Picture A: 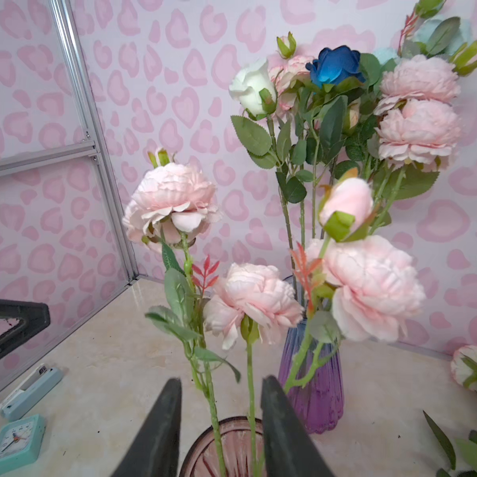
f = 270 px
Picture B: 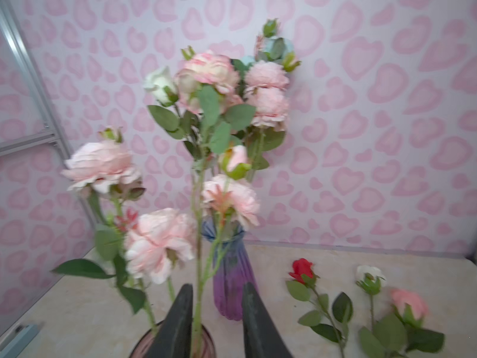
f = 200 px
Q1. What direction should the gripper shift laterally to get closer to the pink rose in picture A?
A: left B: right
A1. B: right

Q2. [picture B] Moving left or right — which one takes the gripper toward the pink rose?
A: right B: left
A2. B: left

